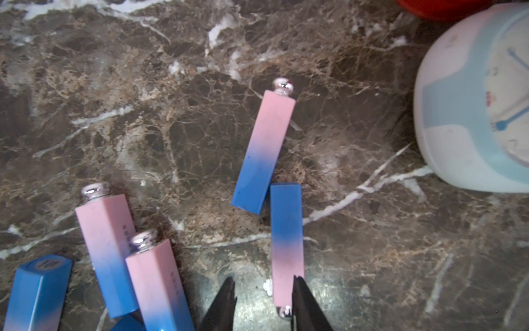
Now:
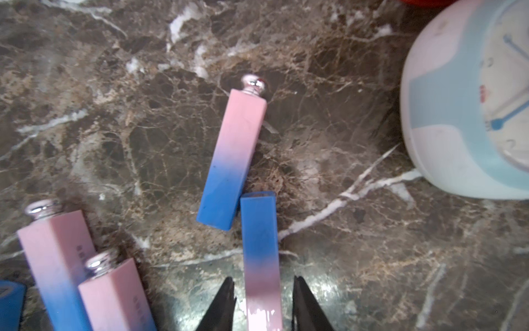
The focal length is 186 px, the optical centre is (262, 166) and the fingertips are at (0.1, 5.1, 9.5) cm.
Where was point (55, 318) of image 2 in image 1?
[104, 287]
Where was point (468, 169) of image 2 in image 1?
[475, 164]
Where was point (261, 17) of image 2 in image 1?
[289, 27]
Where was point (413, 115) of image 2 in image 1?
[426, 116]
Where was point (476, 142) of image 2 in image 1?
[482, 140]
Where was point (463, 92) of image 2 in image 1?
[471, 96]
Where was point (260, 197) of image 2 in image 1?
[289, 185]
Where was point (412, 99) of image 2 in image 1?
[425, 102]
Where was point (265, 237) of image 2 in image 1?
[291, 222]
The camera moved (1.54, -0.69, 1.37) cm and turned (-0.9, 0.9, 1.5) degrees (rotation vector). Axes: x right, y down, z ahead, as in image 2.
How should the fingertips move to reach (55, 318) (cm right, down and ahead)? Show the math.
In image 1: (104, 287)
Lens distortion: small
Corrected for the turn = (104, 287) rotated by (0.9, -0.9, -1.5) degrees = (104, 289)
Disparity in x = 104 - 55 = 49 px
Pixels from centre = 104 - 262 = -158 px
Depth = (focal length * move right - pixels from centre * move ahead) / disparity = (186 * 1.54 - (-158) * 1.37) / 49 = (286.44 - (-216.46)) / 49 = 502.9 / 49 = 10.3 cm
Right of the camera ~ -11.5 cm
Down from the camera ~ 7.9 cm
From the fingertips = (right, down, depth) - fingertips = (-11.5, 7.9, 10.3) - (0.1, 5.1, 9.5) = (-11.6, 2.8, 0.8) cm
Would the fingertips close on that exact spot? no
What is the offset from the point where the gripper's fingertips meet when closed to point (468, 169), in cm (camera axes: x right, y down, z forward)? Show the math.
In image 1: (475, 164)
Lens distortion: small
Corrected for the turn = (475, 164) rotated by (0.9, -0.9, -1.5) degrees = (468, 156)
Disparity in y = 156 - 169 = -13 px
Pixels from centre = 156 - 166 = -10 px
Depth = (focal length * move down - pixels from centre * move ahead) / disparity = (186 * (-0.69) - (-10) * 1.37) / (-13) = (-128.34 - (-13.7)) / (-13) = -114.64 / (-13) = 8.8 cm
Right of the camera = (x - centre x) * depth / focal length = (468 - 262) * 8.8 / 186 = 9.7 cm
Down from the camera = (y - centre y) * depth / focal length = (169 - 166) * 8.8 / 186 = 0.1 cm
From the fingertips = (right, down, depth) - fingertips = (9.7, 0.1, 8.8) - (0.1, 5.1, 9.5) = (9.6, -5.0, -0.7) cm
Would the fingertips close on that exact spot? no
